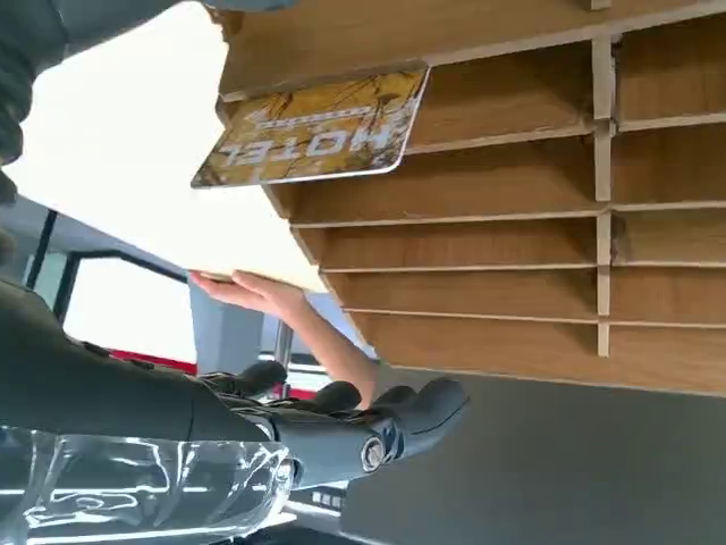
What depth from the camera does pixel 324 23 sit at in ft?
0.434

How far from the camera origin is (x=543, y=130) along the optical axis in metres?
0.125

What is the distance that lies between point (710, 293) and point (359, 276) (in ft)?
0.407

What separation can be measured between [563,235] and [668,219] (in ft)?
0.097

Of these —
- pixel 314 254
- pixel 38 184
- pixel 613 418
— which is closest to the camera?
pixel 314 254

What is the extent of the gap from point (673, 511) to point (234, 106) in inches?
10.67

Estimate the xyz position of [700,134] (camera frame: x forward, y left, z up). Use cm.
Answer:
(13.1, -8.9, 3.6)

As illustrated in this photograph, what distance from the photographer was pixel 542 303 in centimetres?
17.9

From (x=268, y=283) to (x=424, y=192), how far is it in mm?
524

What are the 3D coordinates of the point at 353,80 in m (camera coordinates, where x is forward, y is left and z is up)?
(0.126, 0.003, 0.049)

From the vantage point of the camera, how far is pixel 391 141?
10.3 centimetres

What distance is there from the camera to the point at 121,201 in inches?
17.75

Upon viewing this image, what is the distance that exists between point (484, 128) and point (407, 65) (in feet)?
0.091

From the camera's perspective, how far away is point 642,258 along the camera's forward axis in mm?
149

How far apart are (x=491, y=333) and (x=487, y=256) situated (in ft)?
0.165

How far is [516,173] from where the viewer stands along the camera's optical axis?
15.0cm

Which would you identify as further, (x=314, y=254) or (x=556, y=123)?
(x=314, y=254)

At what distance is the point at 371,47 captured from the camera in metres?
0.123

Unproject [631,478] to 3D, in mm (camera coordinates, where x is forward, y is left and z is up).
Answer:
(255, -138, -107)

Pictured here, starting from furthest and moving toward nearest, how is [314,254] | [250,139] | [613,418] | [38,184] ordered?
[38,184] > [613,418] > [314,254] > [250,139]

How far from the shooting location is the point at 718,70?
0.112 meters

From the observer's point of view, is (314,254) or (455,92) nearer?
(455,92)

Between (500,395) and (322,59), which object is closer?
(322,59)
